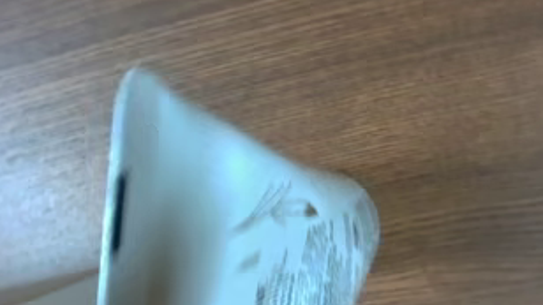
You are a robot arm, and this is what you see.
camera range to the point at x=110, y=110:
28.5cm
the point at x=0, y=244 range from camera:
29.7cm
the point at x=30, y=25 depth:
29.5cm
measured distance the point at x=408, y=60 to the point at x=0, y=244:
22.1cm
